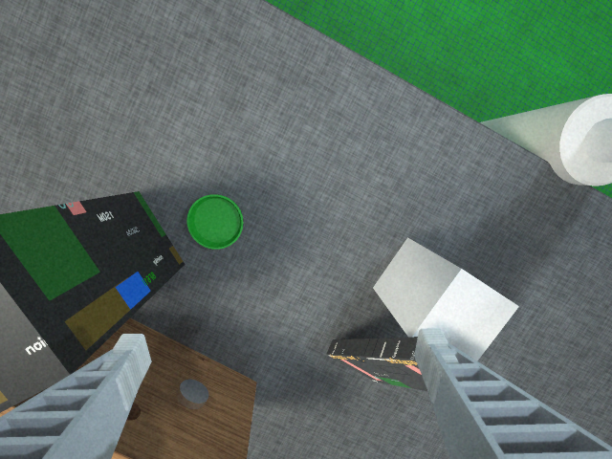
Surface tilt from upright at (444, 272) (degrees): 0
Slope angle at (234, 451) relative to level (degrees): 90
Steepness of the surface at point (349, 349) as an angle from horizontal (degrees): 90
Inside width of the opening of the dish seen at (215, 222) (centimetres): 5
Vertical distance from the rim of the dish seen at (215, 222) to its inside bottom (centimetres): 1
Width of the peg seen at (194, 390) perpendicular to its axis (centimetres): 3
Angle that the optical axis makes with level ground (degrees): 79
